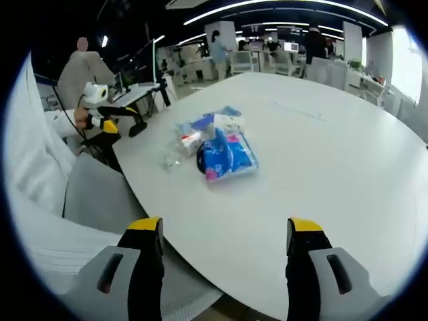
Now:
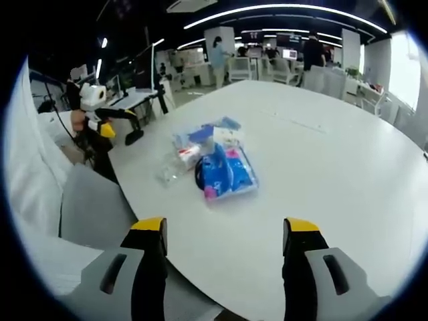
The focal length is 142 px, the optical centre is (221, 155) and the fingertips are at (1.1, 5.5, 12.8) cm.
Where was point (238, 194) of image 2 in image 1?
[238, 174]
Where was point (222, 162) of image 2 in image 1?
[223, 146]
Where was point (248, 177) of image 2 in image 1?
[248, 159]
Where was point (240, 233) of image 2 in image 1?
[240, 213]
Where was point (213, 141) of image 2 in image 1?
[214, 127]
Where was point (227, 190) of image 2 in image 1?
[227, 170]
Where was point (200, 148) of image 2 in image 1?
[201, 134]
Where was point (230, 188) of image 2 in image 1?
[230, 168]
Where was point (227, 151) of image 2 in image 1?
[228, 136]
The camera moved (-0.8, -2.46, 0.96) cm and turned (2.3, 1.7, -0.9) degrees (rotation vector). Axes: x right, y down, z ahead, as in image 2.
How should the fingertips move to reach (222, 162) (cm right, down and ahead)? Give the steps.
Same point in image 1: (223, 146)
Lens distortion: too large to triangulate
Depth ~ 31.7 cm
Right of the camera = (x - centre x) * depth / focal length = (222 - 221) * 31.7 / 142 = 0.2 cm
Down from the camera = (y - centre y) * depth / focal length = (162 - 155) * 31.7 / 142 = 1.6 cm
From the fingertips = (right, down, depth) - fingertips = (0.2, 1.6, 31.7) - (1.1, 5.5, 12.8) = (-0.9, -3.9, 18.9) cm
Would the fingertips close on that exact spot? no
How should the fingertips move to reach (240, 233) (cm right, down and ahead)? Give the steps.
Same point in image 1: (240, 213)
Lens distortion: too large to triangulate
Depth ~ 22.7 cm
Right of the camera ~ 3.4 cm
Down from the camera ~ 14.1 cm
From the fingertips = (right, down, depth) - fingertips = (3.4, 14.1, 22.7) - (1.1, 5.5, 12.8) = (2.3, 8.6, 9.9) cm
Would the fingertips close on that exact spot? no
